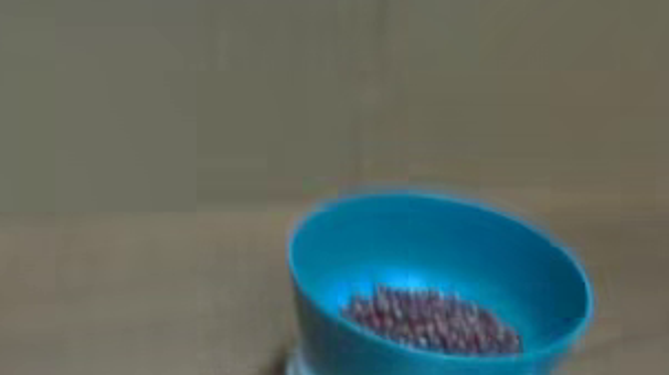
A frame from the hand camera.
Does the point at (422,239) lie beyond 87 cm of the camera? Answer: nope
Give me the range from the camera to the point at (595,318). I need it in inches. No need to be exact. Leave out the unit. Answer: 22
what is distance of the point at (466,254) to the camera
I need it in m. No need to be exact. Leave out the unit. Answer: 0.47
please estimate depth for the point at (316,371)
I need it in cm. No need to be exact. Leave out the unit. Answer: 39
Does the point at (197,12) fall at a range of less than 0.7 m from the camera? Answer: yep
